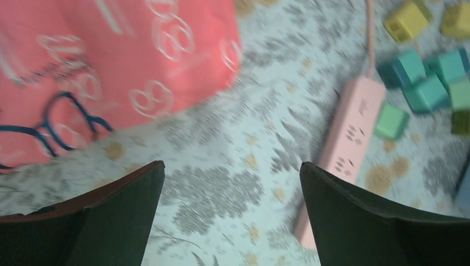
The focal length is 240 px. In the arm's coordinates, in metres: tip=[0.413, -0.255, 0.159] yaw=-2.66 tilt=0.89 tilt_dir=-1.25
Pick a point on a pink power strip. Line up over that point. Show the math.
Pink power strip: pixel (346, 150)
Going straight down, the gripper lands at: (210, 150)
Offset right in the picture ≈ 0.166 m
Offset up in the picture ≈ 0.001 m
Picture right, in the arm's axes = (cos(yaw), sin(yaw)) = (cos(-2.66), sin(-2.66)) = (-0.886, -0.463)
Picture up, in the arm's axes = (-sin(yaw), cos(yaw)) = (0.463, -0.886)
Move = offset right × picture right + offset up × picture up = 0.166 × (-0.886, -0.463) + 0.001 × (0.463, -0.886) = (-0.147, -0.078) m
Goal = tip + move = (0.413, -0.255) + (-0.147, -0.078) = (0.266, -0.333) m
Length of the move = √((-0.147)² + (-0.078)²) = 0.166 m
Already lined up (within 0.02 m)? 0.166 ≥ 0.02, so no
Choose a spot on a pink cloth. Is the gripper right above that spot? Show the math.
Pink cloth: pixel (111, 61)
Going straight down, the gripper lands at: (210, 150)
Offset right in the picture ≈ -0.097 m
Offset up in the picture ≈ 0.086 m
Picture right, in the arm's axes = (cos(yaw), sin(yaw)) = (cos(-2.66), sin(-2.66)) = (-0.886, -0.463)
Picture up, in the arm's axes = (-sin(yaw), cos(yaw)) = (0.463, -0.886)
Move = offset right × picture right + offset up × picture up = -0.097 × (-0.886, -0.463) + 0.086 × (0.463, -0.886) = (0.126, -0.031) m
Goal = tip + move = (0.413, -0.255) + (0.126, -0.031) = (0.539, -0.286) m
Length of the move = √(0.126² + (-0.031)²) = 0.130 m
Lined up (within 0.02 m)? 0.130 ≥ 0.02, so no
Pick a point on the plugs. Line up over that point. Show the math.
Plugs: pixel (427, 91)
Going straight down, the gripper lands at: (210, 150)
Offset right in the picture ≈ 0.293 m
Offset up in the picture ≈ 0.081 m
Picture right, in the arm's axes = (cos(yaw), sin(yaw)) = (cos(-2.66), sin(-2.66)) = (-0.886, -0.463)
Picture up, in the arm's axes = (-sin(yaw), cos(yaw)) = (0.463, -0.886)
Move = offset right × picture right + offset up × picture up = 0.293 × (-0.886, -0.463) + 0.081 × (0.463, -0.886) = (-0.222, -0.207) m
Goal = tip + move = (0.413, -0.255) + (-0.222, -0.207) = (0.191, -0.462) m
Length of the move = √((-0.222)² + (-0.207)²) = 0.304 m
Already lined up (within 0.02 m)? 0.304 ≥ 0.02, so no
